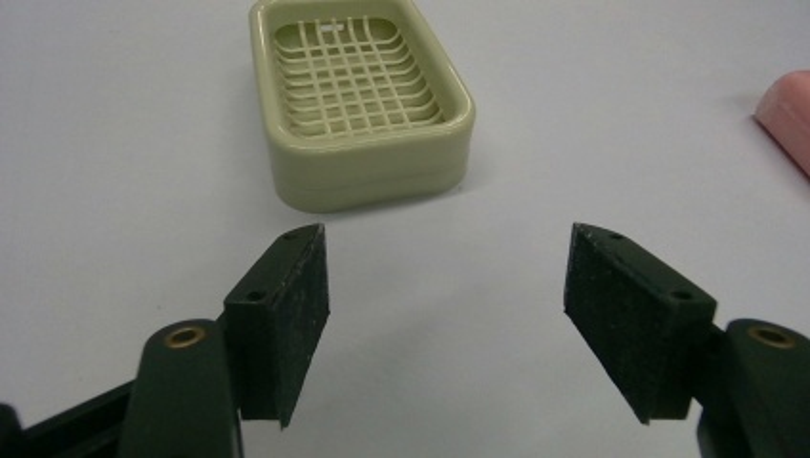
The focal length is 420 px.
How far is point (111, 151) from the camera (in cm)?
18.6
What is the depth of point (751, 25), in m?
0.296
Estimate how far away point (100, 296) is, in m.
0.145
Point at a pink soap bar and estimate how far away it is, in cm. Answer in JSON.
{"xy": [784, 109], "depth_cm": 21.2}
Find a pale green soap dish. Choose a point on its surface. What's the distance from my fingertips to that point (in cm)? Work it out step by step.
Where the fingertips would meet: at (440, 256), depth ≈ 11.4 cm
Pale green soap dish: at (369, 109), depth ≈ 19.5 cm
Ahead = object depth - fingertip depth = 19.5 - 11.4 = 8.1 cm
Right of the fingertips ≈ -2.6 cm
Down from the fingertips ≈ -6.4 cm
Straight-line distance = sqrt(ahead^2 + right^2 + down^2) = sqrt(8.1^2 + (-2.6)^2 + (-6.4)^2) = 10.6 cm
